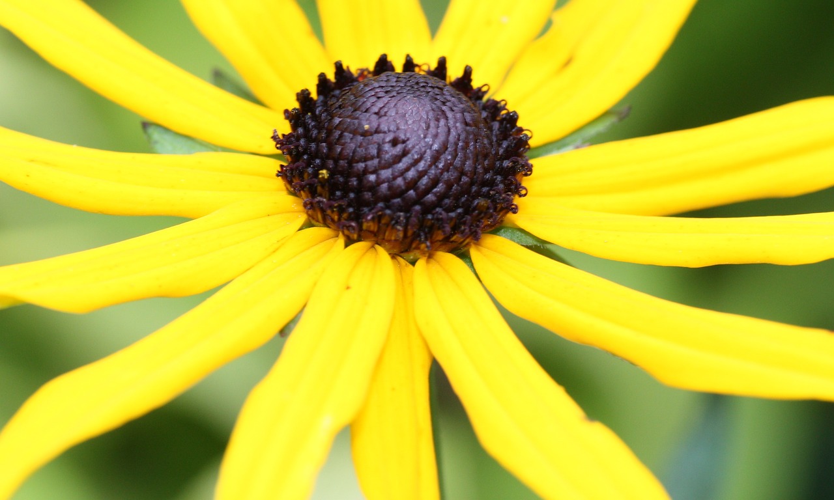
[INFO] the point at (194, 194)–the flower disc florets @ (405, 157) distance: 1.3 cm
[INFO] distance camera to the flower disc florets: 7.6 cm
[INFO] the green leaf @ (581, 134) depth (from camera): 8.4 cm
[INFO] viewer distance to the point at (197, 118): 8.0 cm
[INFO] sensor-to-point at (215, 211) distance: 7.5 cm
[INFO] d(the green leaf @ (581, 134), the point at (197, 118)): 2.5 cm
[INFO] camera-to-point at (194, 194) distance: 7.6 cm
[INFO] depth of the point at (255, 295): 7.0 cm
